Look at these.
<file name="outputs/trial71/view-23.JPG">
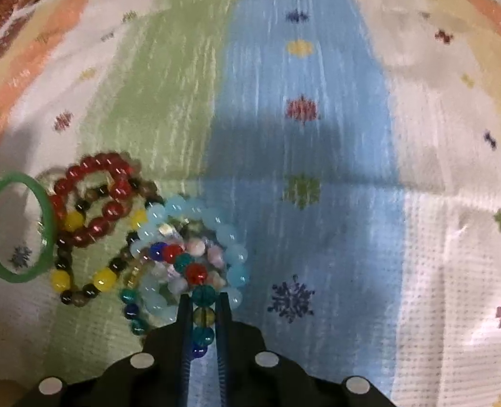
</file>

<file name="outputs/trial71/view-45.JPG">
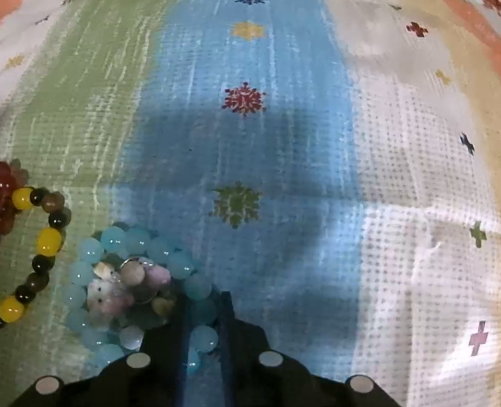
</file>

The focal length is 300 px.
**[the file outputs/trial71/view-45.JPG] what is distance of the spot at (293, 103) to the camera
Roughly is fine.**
Relative to the camera, the spot at (293, 103) sits at a depth of 6 inches.

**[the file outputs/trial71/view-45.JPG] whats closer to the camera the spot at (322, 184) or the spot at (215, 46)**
For the spot at (322, 184) versus the spot at (215, 46), closer to the camera is the spot at (322, 184).

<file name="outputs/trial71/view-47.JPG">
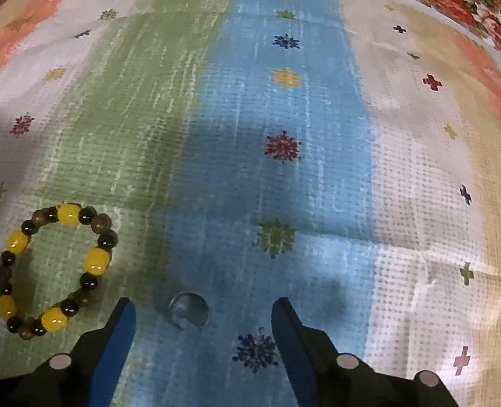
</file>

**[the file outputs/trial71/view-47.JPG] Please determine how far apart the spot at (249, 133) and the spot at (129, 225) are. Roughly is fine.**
The straight-line distance between the spot at (249, 133) and the spot at (129, 225) is 4 inches.

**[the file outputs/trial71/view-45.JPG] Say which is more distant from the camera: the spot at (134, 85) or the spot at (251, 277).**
Out of the spot at (134, 85) and the spot at (251, 277), the one further from the camera is the spot at (134, 85).

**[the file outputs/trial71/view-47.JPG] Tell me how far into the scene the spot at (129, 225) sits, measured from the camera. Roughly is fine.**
Measured from the camera, the spot at (129, 225) is 6 inches away.

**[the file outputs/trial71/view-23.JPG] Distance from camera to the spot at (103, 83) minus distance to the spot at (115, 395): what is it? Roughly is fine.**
The depth gap between the spot at (115, 395) and the farther spot at (103, 83) is 7 inches.

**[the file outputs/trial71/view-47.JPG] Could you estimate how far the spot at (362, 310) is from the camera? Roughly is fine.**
Measured from the camera, the spot at (362, 310) is 6 inches away.

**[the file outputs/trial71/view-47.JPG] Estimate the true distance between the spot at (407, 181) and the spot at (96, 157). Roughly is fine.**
Measured in 3D, the distance from the spot at (407, 181) to the spot at (96, 157) is 8 inches.

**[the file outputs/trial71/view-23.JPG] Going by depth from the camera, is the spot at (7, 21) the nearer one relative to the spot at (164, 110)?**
No

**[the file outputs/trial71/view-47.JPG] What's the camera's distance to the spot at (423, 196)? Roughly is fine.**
The distance from the camera to the spot at (423, 196) comes out to 7 inches.

